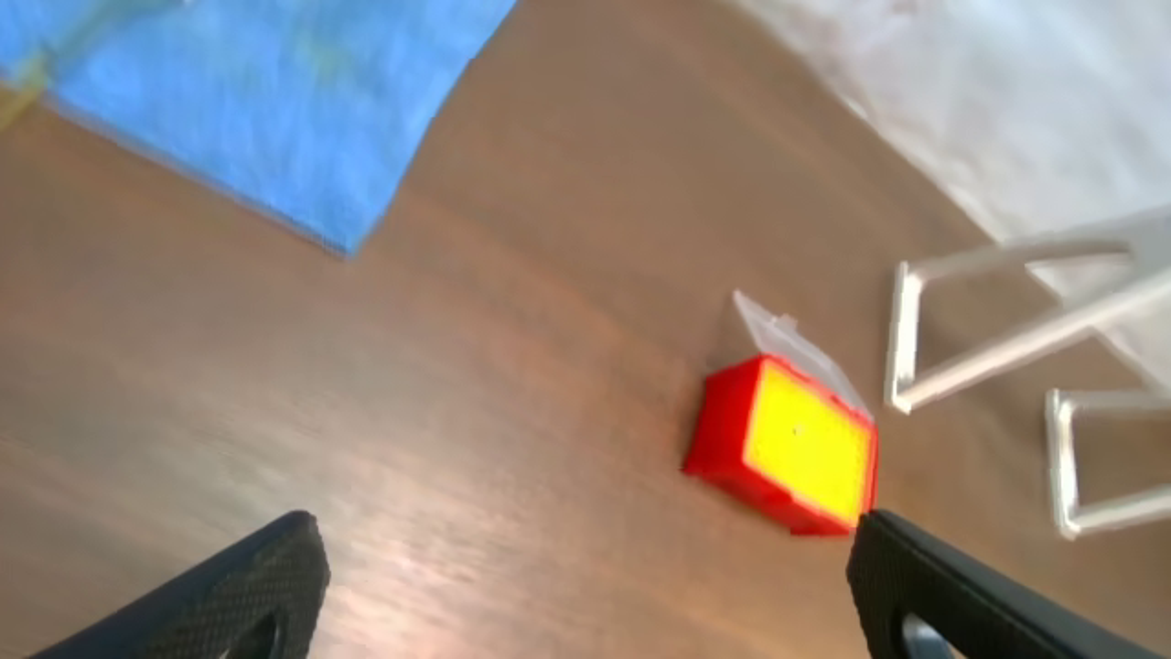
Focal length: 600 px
A string stretched from the tip box at (787, 445) to the cloth at (258, 92) would measure 390 mm.
The estimate for the length of the tip box is 139 mm.
In this photo, of the cloth and the tip box, the one closer to the camera is the cloth.
The tip box is roughly 98 mm across.
